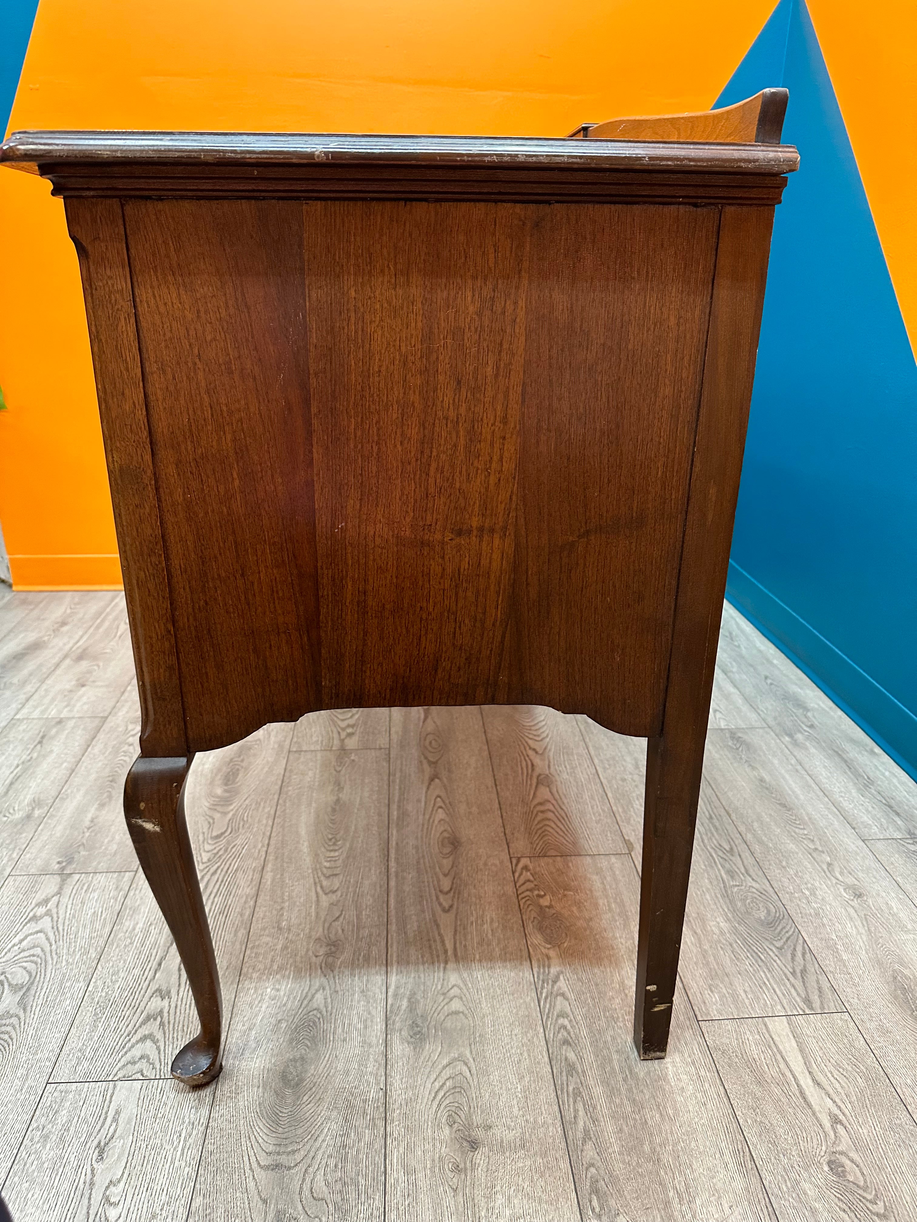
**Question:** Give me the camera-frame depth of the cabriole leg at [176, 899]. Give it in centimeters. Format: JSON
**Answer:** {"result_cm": 98}

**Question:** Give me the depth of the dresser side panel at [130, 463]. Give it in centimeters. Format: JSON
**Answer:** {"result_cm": 84}

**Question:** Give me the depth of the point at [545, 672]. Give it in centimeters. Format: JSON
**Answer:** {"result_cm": 94}

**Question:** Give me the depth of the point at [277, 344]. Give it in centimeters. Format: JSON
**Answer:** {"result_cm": 82}

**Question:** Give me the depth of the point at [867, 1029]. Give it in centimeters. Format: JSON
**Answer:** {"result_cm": 111}

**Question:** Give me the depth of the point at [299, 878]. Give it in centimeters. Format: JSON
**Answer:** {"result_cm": 131}

